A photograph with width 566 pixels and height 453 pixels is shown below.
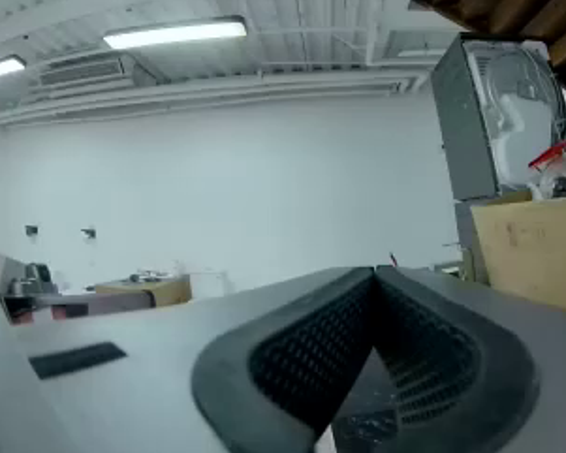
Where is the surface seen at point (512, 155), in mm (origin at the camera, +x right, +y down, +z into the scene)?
(948, -244, 904)

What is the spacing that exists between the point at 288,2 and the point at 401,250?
8.793 ft

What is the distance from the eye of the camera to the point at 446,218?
2.802 m

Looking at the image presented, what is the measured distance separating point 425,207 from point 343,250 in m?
1.015

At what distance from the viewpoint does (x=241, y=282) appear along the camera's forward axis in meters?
3.273

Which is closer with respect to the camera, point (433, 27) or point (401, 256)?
point (433, 27)

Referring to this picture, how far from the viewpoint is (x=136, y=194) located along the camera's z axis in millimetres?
3510

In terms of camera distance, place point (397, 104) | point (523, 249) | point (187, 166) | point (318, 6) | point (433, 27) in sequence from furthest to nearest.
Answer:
point (187, 166), point (397, 104), point (318, 6), point (433, 27), point (523, 249)

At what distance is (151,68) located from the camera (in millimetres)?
3097

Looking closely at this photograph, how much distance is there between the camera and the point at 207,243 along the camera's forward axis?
334.1 cm

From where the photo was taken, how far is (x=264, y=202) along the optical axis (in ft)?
10.504

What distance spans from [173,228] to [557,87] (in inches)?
146.03

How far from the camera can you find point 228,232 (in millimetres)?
3291

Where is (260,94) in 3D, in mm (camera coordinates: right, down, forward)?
(-318, -1448, 3046)

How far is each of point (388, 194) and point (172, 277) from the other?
2.442 metres

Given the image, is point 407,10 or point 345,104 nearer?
point 407,10

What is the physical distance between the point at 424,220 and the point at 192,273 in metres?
2.475

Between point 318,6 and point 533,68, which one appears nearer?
point 533,68

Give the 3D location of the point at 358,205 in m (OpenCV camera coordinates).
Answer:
(0.788, -0.200, 2.997)

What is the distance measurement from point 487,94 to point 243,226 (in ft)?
8.950

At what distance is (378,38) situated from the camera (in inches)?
76.08

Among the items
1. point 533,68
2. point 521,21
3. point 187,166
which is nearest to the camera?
point 533,68

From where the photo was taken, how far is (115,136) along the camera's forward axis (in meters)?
3.585
